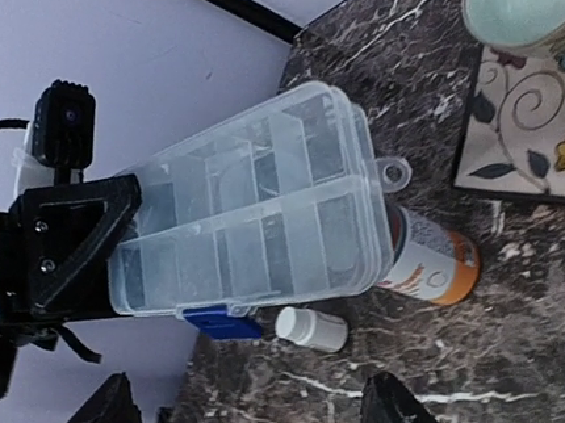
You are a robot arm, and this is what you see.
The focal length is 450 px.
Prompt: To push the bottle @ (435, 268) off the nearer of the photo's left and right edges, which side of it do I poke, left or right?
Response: left

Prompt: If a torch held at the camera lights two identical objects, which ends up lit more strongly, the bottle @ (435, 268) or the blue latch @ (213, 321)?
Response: the blue latch

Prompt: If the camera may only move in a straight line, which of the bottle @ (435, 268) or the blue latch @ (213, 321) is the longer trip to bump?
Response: the bottle

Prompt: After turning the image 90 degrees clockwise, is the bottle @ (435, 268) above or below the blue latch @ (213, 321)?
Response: below

